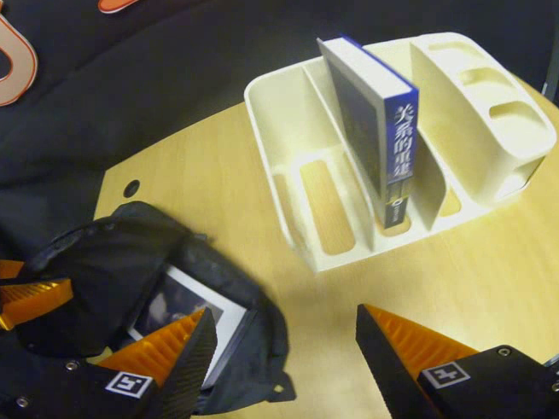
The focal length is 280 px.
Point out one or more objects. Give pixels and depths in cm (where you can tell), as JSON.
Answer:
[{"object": "light wooden table", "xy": [520, 264]}, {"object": "cream plastic bookshelf", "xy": [323, 171], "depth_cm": 42.0}]

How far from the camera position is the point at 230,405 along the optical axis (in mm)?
261

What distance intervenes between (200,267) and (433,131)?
16.94 inches

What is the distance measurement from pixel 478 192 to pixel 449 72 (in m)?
0.181

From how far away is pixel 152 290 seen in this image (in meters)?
0.369

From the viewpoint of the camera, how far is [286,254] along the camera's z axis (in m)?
0.373

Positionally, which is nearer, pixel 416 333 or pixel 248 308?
pixel 416 333

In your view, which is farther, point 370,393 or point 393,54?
point 393,54

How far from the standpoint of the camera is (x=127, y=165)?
64.9 centimetres

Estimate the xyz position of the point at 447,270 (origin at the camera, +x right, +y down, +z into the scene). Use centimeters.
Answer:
(20.8, 8.7, 28.5)

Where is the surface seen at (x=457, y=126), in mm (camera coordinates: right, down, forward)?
(236, -122, 291)

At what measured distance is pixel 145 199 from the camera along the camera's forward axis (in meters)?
0.549

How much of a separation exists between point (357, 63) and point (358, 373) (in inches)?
14.50

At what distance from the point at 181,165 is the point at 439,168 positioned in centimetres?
50.0

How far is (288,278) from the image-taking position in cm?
35.5

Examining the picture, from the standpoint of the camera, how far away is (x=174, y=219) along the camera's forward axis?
482 mm

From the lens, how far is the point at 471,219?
302mm

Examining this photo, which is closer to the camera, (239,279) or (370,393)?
(370,393)
